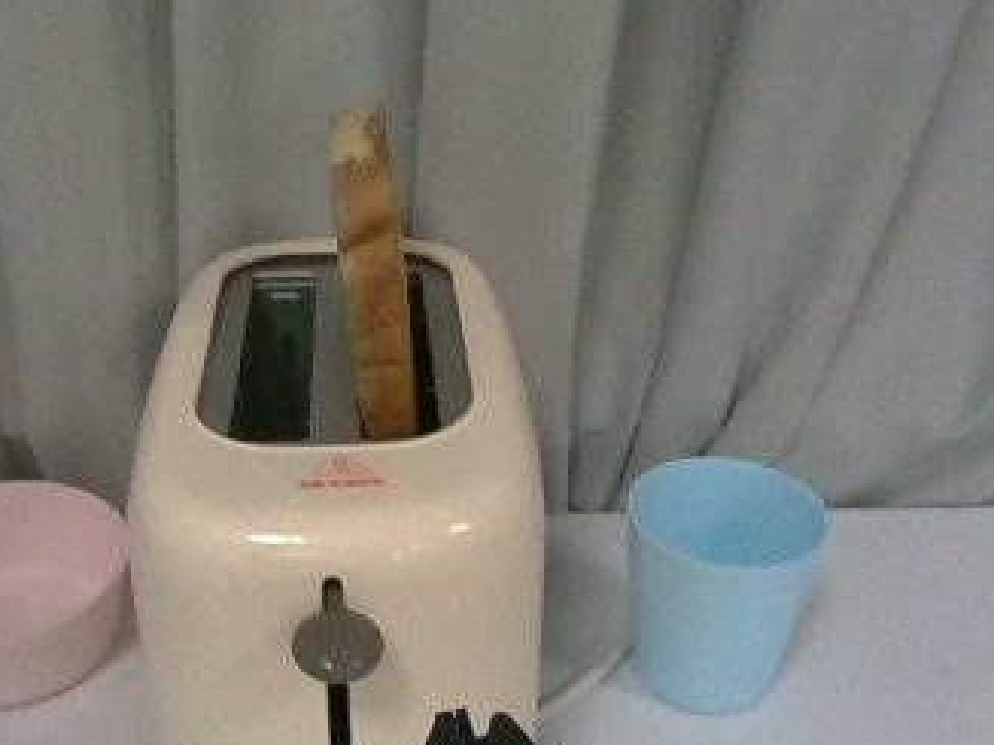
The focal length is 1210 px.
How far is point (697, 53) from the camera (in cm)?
47.7
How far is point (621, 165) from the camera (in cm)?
50.0
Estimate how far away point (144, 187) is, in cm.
49.7
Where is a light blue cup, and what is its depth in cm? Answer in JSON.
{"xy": [728, 533], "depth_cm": 51.0}
